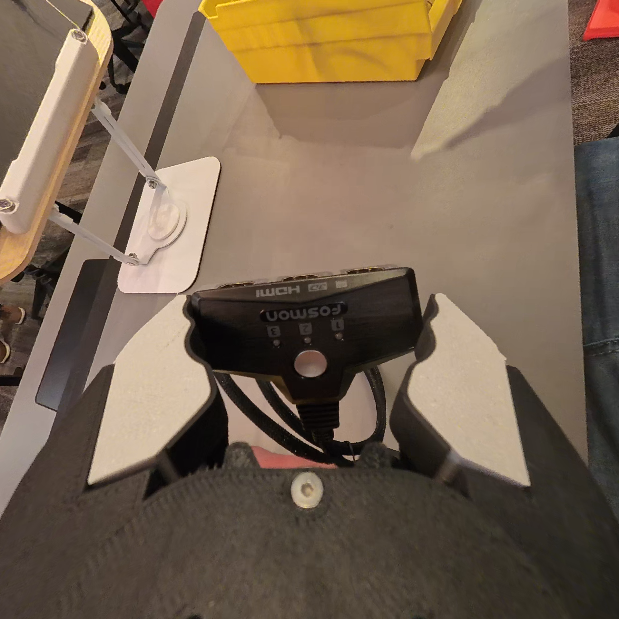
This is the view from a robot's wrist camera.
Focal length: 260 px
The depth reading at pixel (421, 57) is 281 mm.
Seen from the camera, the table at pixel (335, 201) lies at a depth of 312 mm.
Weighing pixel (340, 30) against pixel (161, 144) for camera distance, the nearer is pixel (340, 30).
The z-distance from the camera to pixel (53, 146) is 241 mm.
